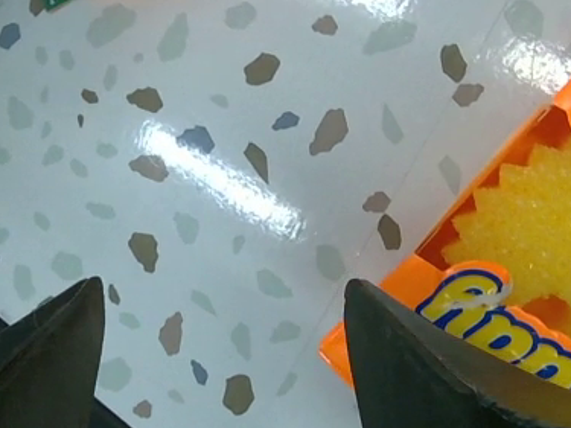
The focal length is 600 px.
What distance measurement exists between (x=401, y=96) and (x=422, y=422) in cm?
16.0

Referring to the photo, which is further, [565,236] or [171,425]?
[171,425]

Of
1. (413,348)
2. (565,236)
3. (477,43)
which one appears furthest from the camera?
(477,43)

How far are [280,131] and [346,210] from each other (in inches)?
1.66

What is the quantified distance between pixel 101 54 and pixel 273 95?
0.292 ft

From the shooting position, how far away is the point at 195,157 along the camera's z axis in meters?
0.261

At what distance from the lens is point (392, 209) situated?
235 millimetres

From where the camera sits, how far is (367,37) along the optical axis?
0.766 feet

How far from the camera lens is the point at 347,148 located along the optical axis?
23.9cm

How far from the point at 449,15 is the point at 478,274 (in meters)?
0.097

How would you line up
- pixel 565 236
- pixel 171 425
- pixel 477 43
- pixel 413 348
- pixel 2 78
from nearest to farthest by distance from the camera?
pixel 413 348, pixel 565 236, pixel 477 43, pixel 171 425, pixel 2 78

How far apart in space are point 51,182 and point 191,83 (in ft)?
0.297

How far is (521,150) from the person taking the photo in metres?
0.184

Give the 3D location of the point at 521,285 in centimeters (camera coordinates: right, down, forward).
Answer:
(7.0, 2.1, 18.4)

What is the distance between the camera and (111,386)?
28.3 centimetres

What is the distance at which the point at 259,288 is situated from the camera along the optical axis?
10.02 inches

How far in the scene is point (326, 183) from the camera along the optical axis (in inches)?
9.54

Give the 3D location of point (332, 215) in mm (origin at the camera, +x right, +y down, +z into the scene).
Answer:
(18, 1, 242)

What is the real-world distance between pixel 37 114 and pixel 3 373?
0.767 feet

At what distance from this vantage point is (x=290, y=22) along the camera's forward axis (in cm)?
24.3

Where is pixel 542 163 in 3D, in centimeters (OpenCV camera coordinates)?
(7.4, -1.5, 18.2)

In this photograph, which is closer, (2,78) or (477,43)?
(477,43)
